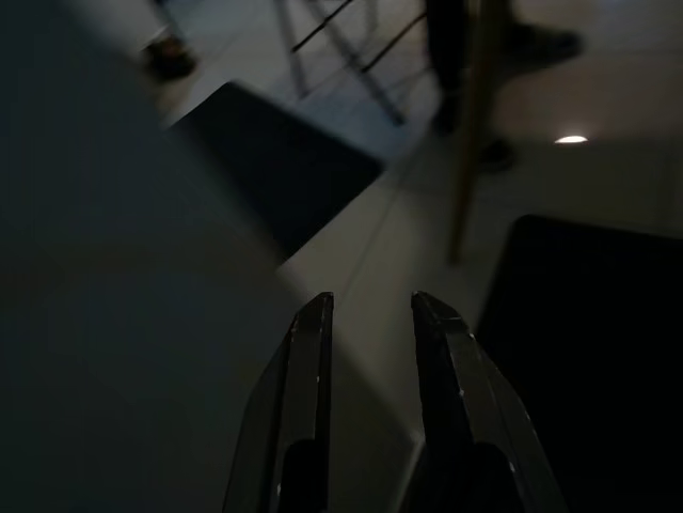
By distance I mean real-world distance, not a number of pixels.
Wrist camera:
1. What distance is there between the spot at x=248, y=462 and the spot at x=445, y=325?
about 1.8 inches
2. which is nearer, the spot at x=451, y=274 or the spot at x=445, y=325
the spot at x=445, y=325
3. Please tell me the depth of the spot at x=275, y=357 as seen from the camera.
about 3.4 inches
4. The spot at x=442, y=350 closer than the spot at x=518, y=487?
no
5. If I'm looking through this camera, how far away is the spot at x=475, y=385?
about 3.0 inches
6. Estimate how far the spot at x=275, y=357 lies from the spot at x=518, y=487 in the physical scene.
about 1.9 inches
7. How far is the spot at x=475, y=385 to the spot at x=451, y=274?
about 34.4 inches
